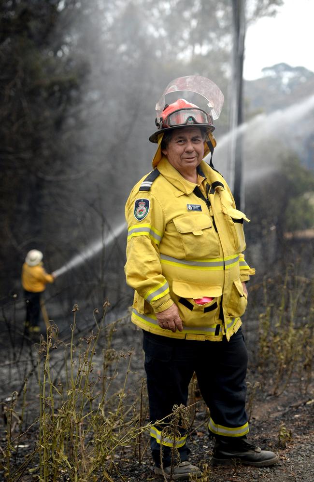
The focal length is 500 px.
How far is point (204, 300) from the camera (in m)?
2.48
